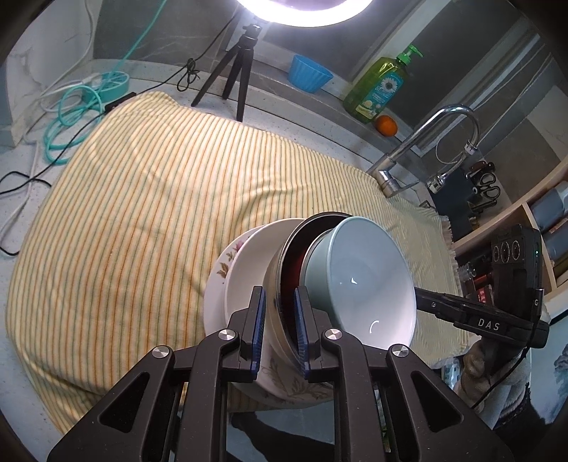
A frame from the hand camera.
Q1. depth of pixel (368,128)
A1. 52.5 cm

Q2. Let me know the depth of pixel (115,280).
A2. 16.3 cm

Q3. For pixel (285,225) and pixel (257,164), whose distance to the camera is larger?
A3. pixel (257,164)

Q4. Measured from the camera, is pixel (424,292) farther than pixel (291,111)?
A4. no

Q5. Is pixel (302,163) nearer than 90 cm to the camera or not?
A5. yes

